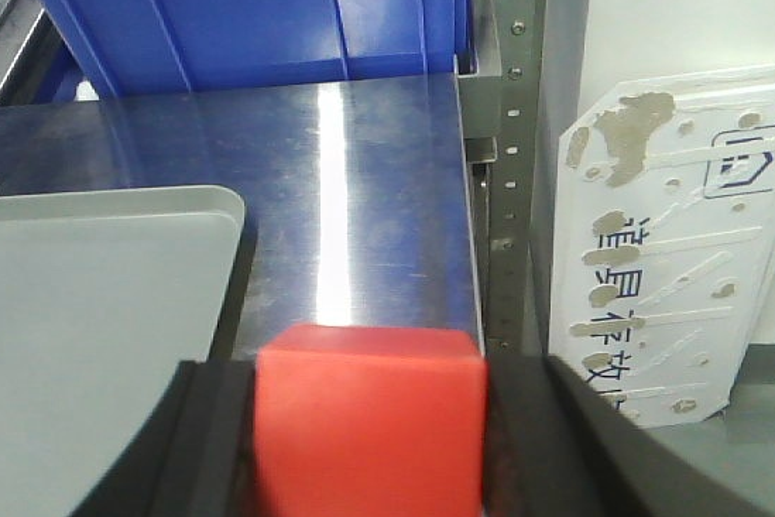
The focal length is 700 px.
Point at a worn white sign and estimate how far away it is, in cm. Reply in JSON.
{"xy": [671, 240], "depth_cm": 94.9}
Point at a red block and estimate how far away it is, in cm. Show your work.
Pixel: (371, 444)
Edge pixels: (254, 452), (481, 455)
Span in pixels = √((481 - 254)² + (455 - 452)²) = 227 px
Physical span ≈ 3.2 cm
Distance from the camera = focal length × physical span / span in pixels = 700 × 3.2 / 227 = 9.9 cm
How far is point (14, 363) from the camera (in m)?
0.40
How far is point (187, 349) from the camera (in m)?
0.39
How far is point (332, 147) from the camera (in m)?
0.51
